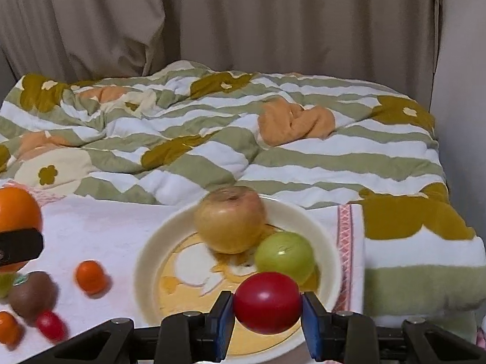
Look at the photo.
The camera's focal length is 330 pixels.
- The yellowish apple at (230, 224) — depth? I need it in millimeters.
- 312 millimeters
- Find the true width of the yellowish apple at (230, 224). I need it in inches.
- 2.8 inches
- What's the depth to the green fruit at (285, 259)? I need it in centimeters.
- 28.8 centimeters
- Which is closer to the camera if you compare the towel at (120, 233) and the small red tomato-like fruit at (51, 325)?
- the small red tomato-like fruit
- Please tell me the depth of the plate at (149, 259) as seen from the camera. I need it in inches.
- 12.9 inches
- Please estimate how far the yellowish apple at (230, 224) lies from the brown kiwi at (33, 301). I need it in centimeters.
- 23.5 centimeters
